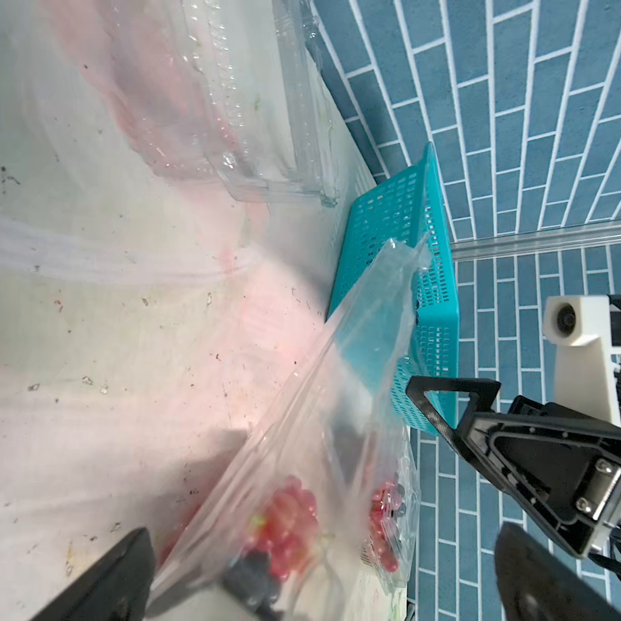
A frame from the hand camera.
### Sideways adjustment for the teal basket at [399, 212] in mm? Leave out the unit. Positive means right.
+81

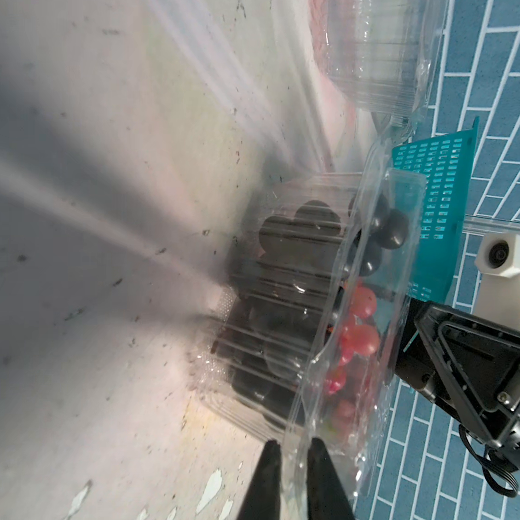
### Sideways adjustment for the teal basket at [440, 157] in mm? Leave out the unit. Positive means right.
+181

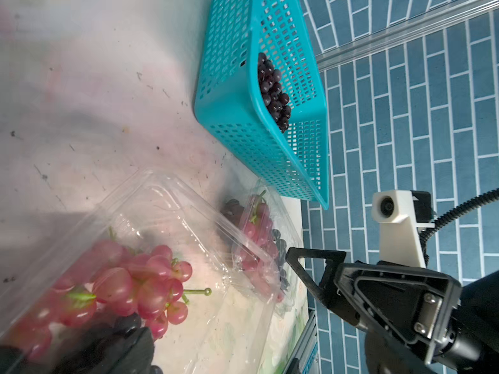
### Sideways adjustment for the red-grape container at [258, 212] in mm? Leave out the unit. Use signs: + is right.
-2

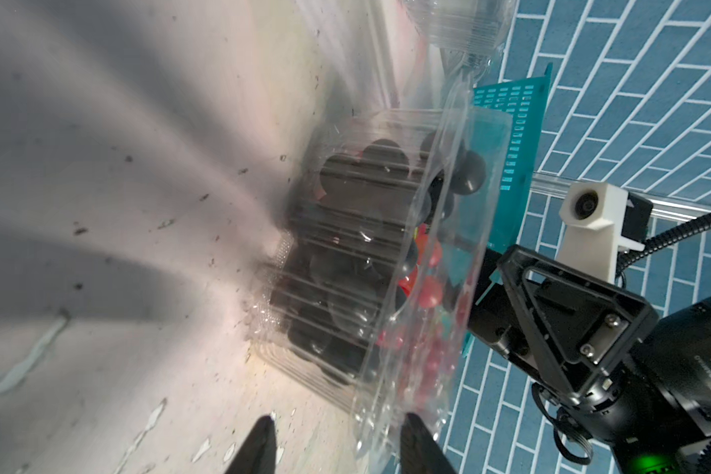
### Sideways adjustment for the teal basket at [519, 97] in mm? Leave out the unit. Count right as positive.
+208

